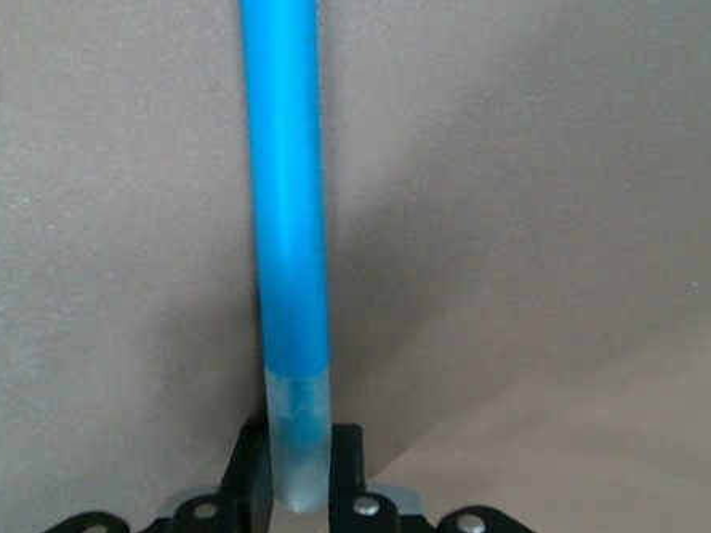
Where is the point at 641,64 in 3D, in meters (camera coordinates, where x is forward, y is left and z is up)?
(0.146, -0.068, 0.048)

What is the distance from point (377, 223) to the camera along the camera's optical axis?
0.489ft

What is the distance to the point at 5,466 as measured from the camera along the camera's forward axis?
0.153m

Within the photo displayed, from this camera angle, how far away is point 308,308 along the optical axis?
0.132 meters

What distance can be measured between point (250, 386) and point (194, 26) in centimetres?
8.6

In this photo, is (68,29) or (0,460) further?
(0,460)

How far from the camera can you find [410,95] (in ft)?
0.465

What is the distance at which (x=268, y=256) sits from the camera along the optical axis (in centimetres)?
12.9

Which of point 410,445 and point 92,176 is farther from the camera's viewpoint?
point 410,445

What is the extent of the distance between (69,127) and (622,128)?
12.9cm

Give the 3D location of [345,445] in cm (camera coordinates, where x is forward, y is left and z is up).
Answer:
(14.8, 0.3, -4.2)

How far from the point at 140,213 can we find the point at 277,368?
0.047 metres

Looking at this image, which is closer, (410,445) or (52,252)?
(52,252)

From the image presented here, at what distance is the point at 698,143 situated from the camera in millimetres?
154

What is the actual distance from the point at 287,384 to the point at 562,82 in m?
0.095

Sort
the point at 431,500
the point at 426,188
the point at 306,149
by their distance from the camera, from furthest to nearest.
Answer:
1. the point at 431,500
2. the point at 426,188
3. the point at 306,149

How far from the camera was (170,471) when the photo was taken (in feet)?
0.524

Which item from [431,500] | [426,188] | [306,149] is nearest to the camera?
[306,149]

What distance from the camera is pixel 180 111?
5.33 inches

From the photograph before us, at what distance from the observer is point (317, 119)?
12.4cm

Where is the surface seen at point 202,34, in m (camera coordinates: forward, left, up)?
(0.132, 0.033, 0.051)

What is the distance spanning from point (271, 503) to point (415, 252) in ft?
0.245
